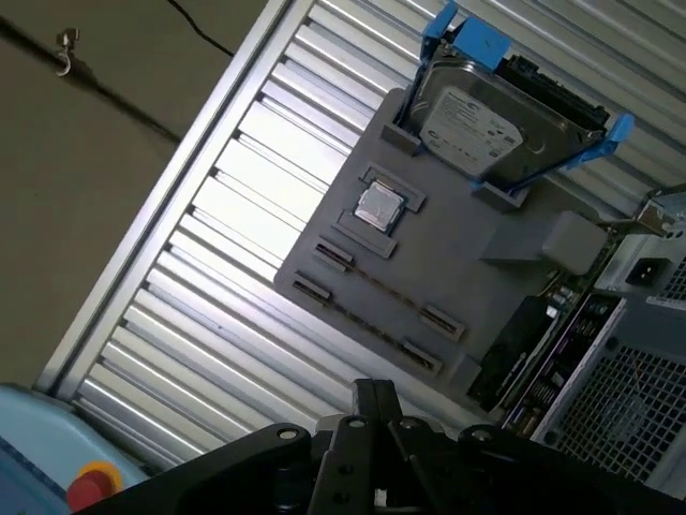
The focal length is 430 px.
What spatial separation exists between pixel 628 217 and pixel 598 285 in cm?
6.9

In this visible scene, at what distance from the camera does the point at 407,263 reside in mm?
369

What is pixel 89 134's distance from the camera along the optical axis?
1.140 m

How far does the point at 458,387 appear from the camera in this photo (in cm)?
35.4

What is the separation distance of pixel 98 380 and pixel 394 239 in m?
0.298

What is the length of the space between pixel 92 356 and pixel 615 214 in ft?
1.601

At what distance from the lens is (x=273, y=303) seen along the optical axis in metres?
0.378

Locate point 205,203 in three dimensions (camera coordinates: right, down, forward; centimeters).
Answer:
(-12.3, -5.2, 37.7)

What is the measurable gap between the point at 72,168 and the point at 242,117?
1.012m

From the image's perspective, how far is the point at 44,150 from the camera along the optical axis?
1144 mm

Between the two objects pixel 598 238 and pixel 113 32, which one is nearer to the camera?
pixel 598 238

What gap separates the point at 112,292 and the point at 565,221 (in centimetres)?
36.9

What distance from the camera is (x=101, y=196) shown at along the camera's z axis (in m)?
1.143

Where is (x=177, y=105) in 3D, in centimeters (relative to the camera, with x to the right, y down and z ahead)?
(-44.7, -42.1, 113.4)

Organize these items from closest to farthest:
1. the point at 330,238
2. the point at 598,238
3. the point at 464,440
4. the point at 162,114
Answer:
the point at 464,440 < the point at 598,238 < the point at 330,238 < the point at 162,114

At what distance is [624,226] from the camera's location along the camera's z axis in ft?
0.887

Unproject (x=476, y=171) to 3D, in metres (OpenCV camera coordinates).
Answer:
(0.108, -0.074, 0.343)

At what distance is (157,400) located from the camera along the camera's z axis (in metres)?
0.382

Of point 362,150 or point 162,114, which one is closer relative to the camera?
point 362,150

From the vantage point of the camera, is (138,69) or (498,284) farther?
(138,69)

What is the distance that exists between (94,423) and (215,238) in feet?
0.665

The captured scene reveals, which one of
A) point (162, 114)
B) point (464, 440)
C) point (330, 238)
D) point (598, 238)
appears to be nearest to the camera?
point (464, 440)

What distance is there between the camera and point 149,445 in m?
0.382
